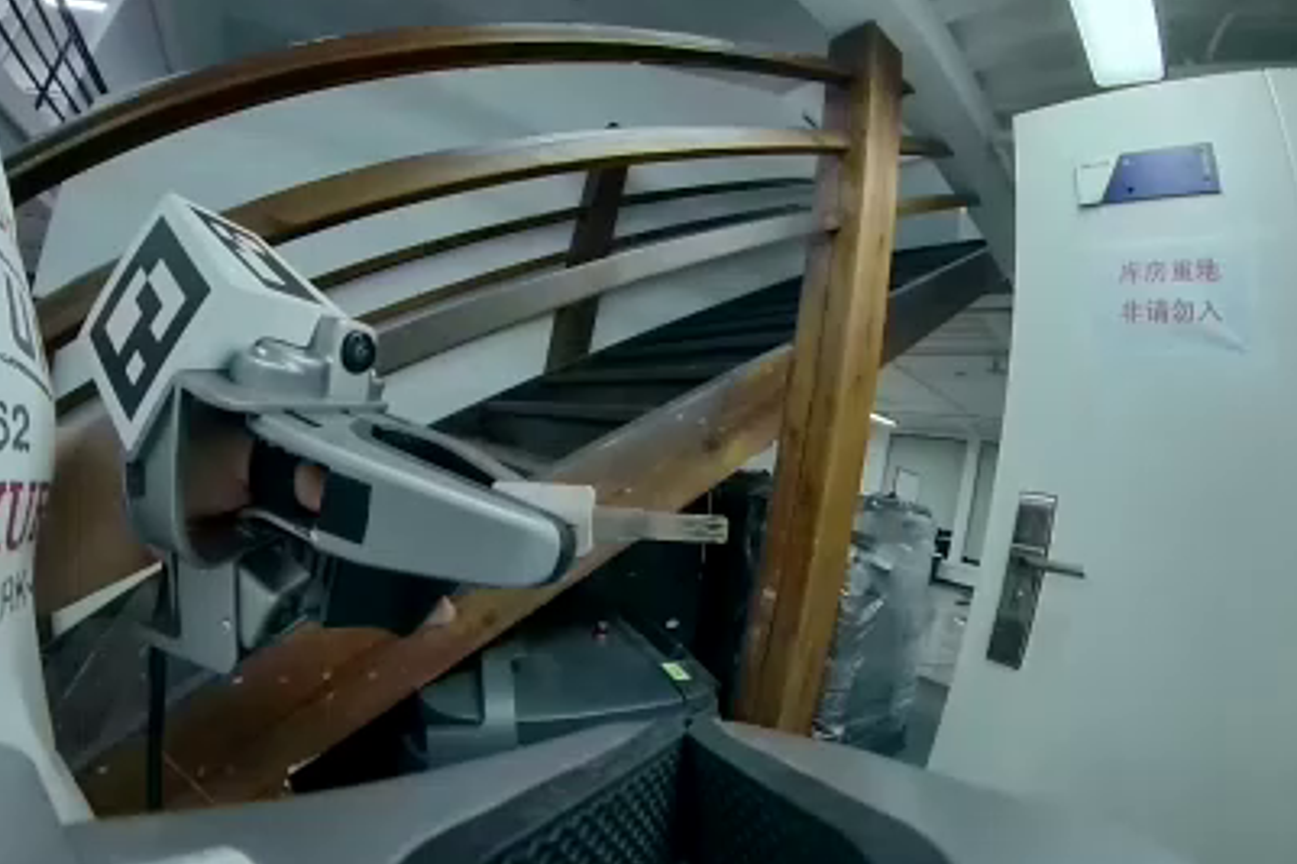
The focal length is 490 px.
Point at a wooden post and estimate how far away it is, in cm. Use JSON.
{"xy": [806, 558], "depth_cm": 112.9}
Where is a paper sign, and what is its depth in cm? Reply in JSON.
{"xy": [1149, 292], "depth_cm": 71.6}
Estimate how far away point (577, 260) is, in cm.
219.2
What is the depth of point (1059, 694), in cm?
79.9
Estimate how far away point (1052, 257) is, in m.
0.867
